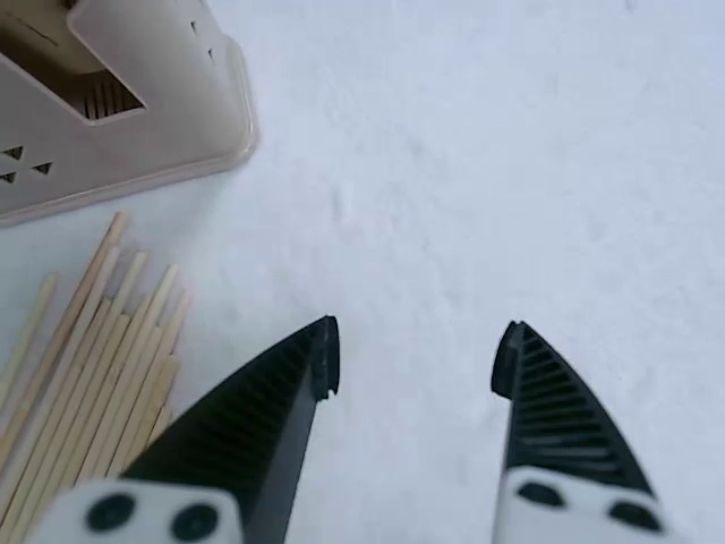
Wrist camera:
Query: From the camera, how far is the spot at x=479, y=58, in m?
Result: 0.24
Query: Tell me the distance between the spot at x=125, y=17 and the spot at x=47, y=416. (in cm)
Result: 17
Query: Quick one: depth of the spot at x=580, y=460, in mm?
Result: 84
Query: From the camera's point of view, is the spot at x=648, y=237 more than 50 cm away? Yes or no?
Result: no
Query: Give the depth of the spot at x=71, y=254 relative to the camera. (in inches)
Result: 10
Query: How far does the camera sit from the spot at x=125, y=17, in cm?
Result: 15
